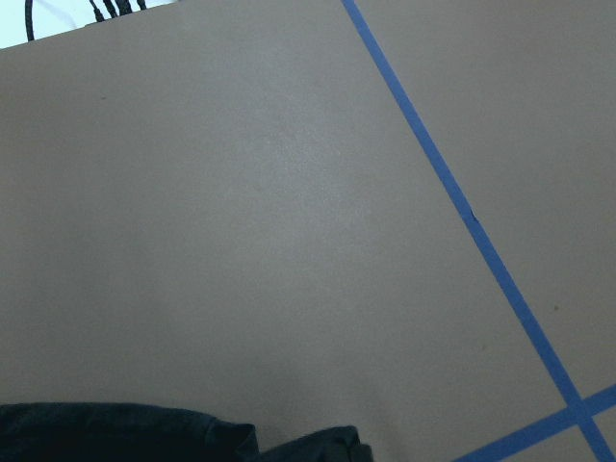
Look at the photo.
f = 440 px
How far away from the viewer does the point at <343, 319> sit? A rough figure will do. Spell it out. Answer: two hundred seventy-eight millimetres
How far does the point at <478, 439> lie from the point of view of this shot? A rough figure will do. Spell it out. Answer: two hundred fifty-one millimetres
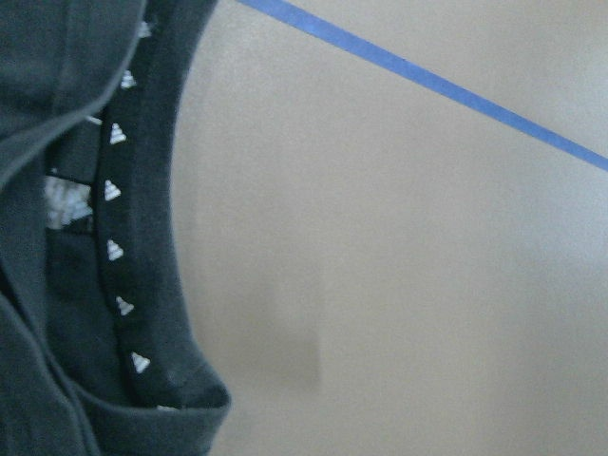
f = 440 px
How far away from the viewer does the point at <382, 20> sit? A rough figure will do. Spell it out. Answer: two hundred twenty-five millimetres
How far does the point at <180, 240> lie from the point of view of this shot? A rough figure will do. Spell it out. Answer: one hundred fifty-nine millimetres
